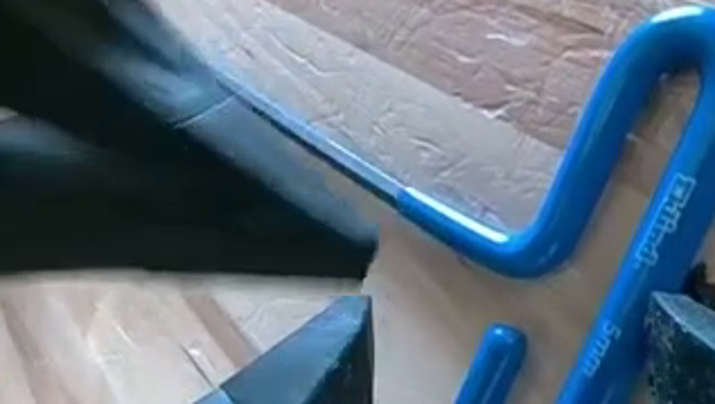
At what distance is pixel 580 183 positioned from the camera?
0.117 metres

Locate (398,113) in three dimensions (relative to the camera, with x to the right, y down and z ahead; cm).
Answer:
(0.9, -1.8, 15.3)

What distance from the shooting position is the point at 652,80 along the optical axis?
0.113m

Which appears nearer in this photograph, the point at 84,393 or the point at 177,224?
the point at 177,224

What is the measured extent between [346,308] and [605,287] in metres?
0.043

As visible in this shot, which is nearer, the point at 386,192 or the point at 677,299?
the point at 677,299

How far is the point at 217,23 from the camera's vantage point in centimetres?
20.8

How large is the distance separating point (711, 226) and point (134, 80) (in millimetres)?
85

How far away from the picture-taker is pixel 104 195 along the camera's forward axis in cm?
10.9

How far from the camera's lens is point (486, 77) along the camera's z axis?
0.138m

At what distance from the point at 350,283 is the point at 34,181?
1.86 inches

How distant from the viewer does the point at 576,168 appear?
0.386ft

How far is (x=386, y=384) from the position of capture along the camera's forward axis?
0.146 metres

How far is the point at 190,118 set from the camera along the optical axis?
0.348 ft

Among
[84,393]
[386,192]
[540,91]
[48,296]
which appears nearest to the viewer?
[540,91]

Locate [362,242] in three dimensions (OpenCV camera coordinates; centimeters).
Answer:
(0.1, 0.6, 11.4)

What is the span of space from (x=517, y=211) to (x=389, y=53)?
4.9 cm

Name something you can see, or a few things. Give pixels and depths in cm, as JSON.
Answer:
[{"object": "blue-handled metal hex key", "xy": [625, 308], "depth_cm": 10.9}]
